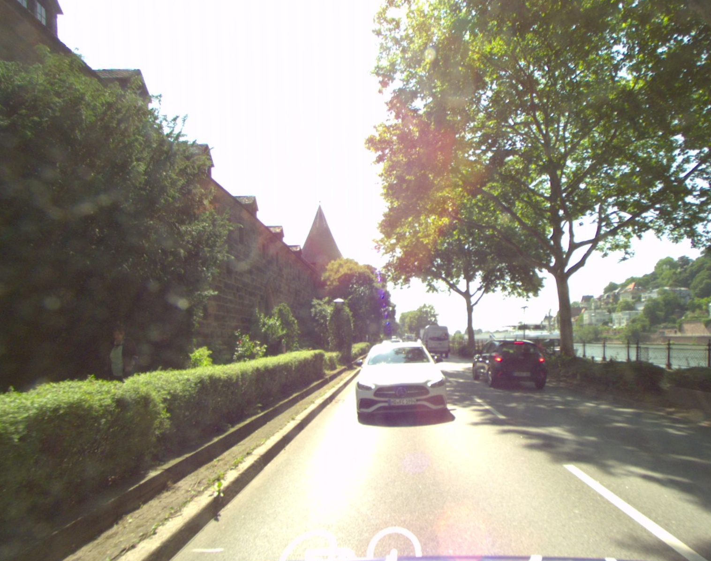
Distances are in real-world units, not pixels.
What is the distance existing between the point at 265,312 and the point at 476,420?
2289 centimetres

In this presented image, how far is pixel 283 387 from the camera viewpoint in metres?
9.08

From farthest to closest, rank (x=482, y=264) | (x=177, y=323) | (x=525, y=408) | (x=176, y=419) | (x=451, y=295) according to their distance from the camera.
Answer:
(x=451, y=295) > (x=482, y=264) > (x=177, y=323) > (x=525, y=408) > (x=176, y=419)

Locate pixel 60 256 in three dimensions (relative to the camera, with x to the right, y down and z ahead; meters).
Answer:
(-4.88, -0.34, 7.74)

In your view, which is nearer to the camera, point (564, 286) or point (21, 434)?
point (21, 434)

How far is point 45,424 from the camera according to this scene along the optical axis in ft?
9.99

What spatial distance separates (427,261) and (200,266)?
93.9ft

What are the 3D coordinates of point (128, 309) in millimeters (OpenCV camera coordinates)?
(-5255, 736, 10521)

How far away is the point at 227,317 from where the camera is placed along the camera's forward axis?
22.4m

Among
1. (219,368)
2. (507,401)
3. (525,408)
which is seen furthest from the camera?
(219,368)

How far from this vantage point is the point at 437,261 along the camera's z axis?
37.1 m

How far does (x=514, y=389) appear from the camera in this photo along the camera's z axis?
41.7ft

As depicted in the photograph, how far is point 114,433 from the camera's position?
3607 mm

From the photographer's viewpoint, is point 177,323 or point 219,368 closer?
point 177,323

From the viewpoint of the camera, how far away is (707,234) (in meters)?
20.6

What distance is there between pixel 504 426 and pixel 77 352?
8.46m

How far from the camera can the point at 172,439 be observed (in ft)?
15.1

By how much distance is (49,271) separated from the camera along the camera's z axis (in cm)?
780

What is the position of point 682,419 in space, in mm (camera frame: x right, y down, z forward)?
(6455, 2696, 7584)

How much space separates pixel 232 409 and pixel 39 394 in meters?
4.79

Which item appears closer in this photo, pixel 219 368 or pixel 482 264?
pixel 219 368

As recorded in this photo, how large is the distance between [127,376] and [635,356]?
869 inches

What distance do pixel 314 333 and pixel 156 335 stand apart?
1200 inches
